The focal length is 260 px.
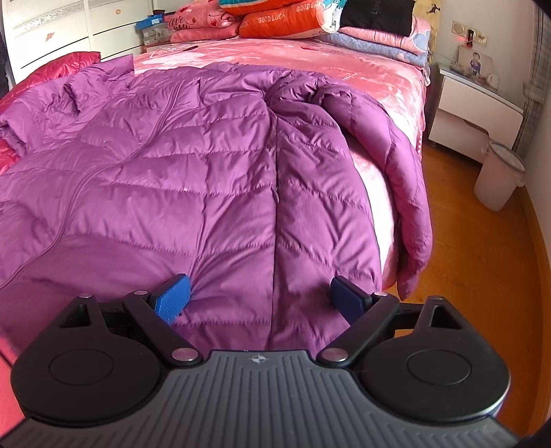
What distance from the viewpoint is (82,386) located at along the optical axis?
1.53 inches

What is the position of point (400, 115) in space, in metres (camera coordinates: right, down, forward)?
(0.249, -0.211, 0.412)

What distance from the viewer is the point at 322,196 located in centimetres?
18.4

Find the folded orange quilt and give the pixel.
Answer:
(282, 22)

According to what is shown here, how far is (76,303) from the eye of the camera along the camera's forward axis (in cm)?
7.2

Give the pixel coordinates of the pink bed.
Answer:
(372, 72)

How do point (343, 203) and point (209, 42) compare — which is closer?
point (343, 203)

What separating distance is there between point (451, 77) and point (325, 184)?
1.227 m

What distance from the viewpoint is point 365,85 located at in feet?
1.696

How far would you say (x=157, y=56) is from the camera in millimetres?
1008

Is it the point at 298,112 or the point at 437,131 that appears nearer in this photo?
the point at 298,112

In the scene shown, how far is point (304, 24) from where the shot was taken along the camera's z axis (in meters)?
0.907

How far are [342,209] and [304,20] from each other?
1168 mm

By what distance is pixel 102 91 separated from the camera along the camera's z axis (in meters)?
0.367

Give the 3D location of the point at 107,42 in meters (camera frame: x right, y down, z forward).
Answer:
(-1.558, -1.784, 1.653)

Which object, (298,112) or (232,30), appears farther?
(232,30)

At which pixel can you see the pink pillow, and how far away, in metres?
[203, 20], 1.172 metres

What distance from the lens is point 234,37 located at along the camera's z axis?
1.221 meters

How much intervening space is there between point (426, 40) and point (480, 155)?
63.1cm

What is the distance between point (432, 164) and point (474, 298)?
28.93 inches
